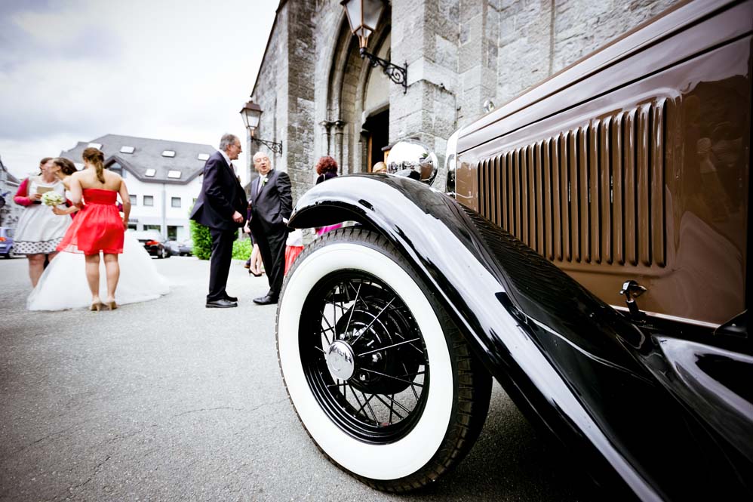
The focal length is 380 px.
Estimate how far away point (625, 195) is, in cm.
115.3
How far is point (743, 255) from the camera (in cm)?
99.8
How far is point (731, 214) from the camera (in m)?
1.005
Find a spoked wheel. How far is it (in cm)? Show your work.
Pixel: (376, 364)
Edges: (318, 239), (433, 479)
Size in the image = sqrt((433 - 318)^2 + (479 - 239)^2) = 266 px
Real size ≈ 81.5 cm
Depth = focal length * real size / size in the image = 380 * 81.5 / 266 = 116.4 cm
